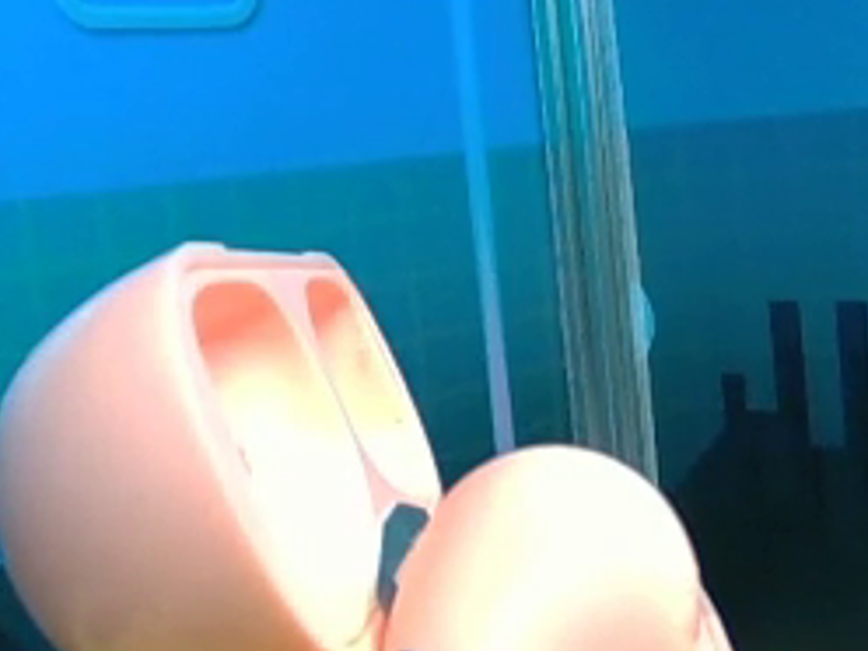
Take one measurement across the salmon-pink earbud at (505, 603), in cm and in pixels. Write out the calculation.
Actual size ≈ 1.6 cm
Edges: (393, 603), (701, 603)
Size in the image = 701 - 393 = 308 px
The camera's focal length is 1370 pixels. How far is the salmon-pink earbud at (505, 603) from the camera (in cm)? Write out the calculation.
Depth = focal length * actual size / size in the image = 1370 * 1.6 / 308 = 7.1 cm
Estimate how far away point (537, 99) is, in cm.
84.9
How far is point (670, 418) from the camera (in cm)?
85.5
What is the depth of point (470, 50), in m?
0.810
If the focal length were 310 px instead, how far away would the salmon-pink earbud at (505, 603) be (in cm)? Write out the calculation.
Depth = focal length * actual size / size in the image = 310 * 1.6 / 308 = 1.6 cm
